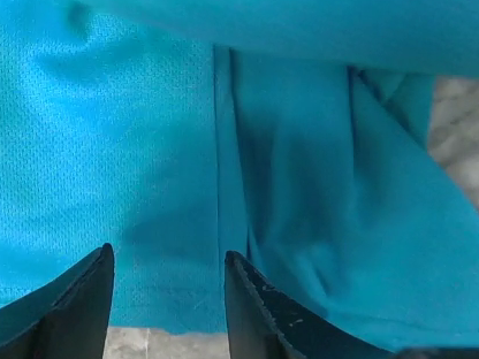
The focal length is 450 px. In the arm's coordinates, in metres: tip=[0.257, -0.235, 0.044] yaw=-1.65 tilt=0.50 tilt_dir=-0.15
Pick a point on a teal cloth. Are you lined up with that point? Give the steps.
Teal cloth: at (183, 94)
Where the gripper would land: (168, 237)
Gap right in the image ≈ 0.005 m
Gap up in the image ≈ 0.052 m
Image right, in the arm's axes = (cos(yaw), sin(yaw)) = (cos(-1.65), sin(-1.65)) = (-0.079, -0.997)
Image up, in the arm's axes = (-sin(yaw), cos(yaw)) = (0.997, -0.079)
Move = gap right × image right + gap up × image up = 0.005 × (-0.079, -0.997) + 0.052 × (0.997, -0.079) = (0.051, -0.009) m
Goal = tip + move = (0.257, -0.235) + (0.051, -0.009) = (0.308, -0.244) m
Distance to move = √(0.051² + (-0.009)²) = 0.052 m
Lined up (within 0.02 m)? 0.052 ≥ 0.02, so no
